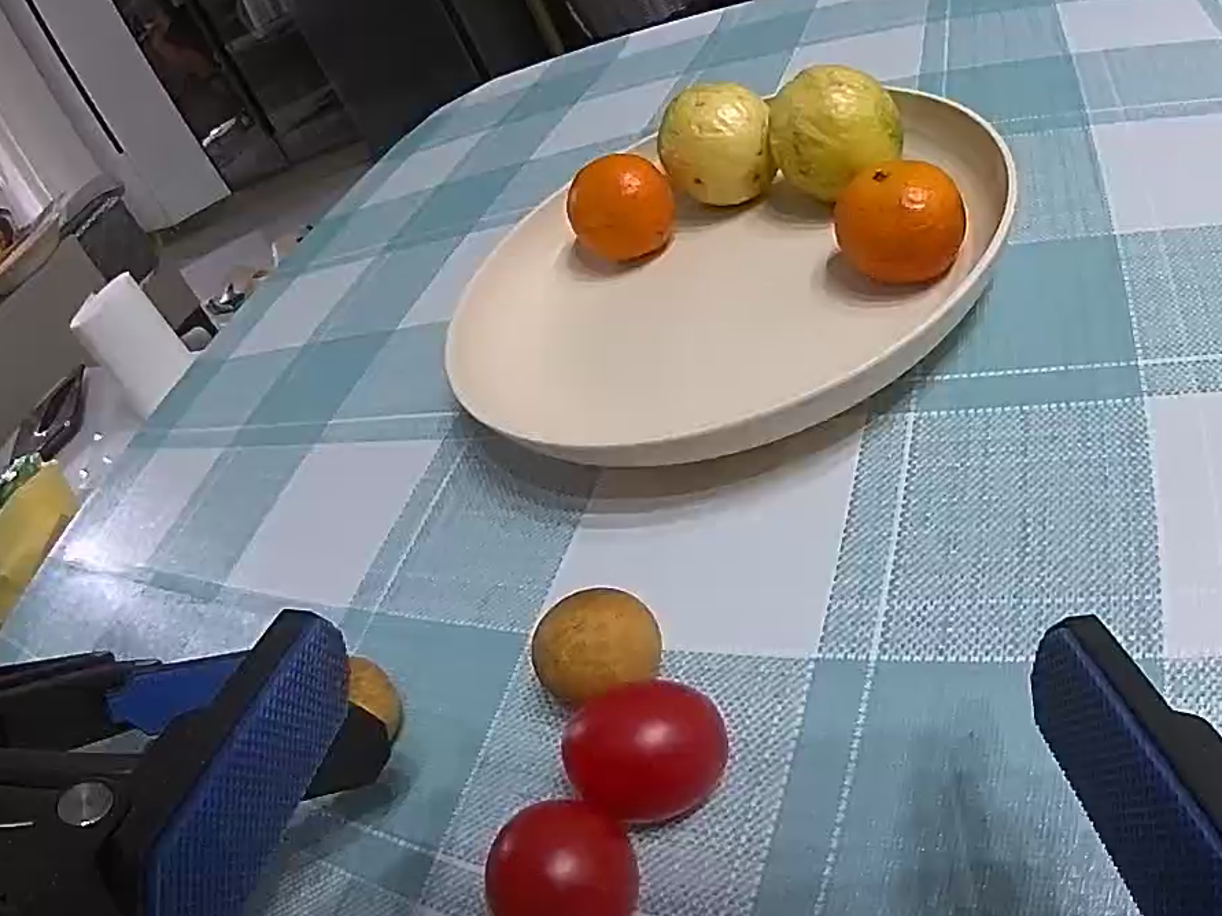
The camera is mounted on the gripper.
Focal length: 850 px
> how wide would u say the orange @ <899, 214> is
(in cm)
3.9 cm
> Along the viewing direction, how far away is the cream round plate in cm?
26.4 cm
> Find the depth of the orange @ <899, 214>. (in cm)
23.1 cm
